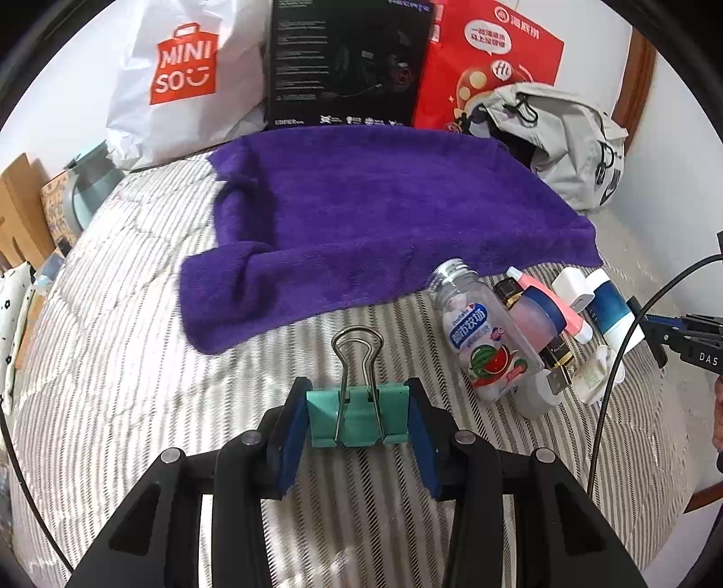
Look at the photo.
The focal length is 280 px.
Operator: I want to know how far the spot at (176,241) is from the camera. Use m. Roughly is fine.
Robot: Around 0.19m
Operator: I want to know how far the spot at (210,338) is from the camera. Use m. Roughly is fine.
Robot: Around 0.13m
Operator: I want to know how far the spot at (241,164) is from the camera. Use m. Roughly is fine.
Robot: Around 0.19m
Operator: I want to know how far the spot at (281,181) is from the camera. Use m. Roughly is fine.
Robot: Around 0.23m
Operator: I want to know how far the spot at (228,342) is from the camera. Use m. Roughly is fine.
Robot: Around 0.14m
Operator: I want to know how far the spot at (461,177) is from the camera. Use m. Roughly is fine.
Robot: Around 0.28m
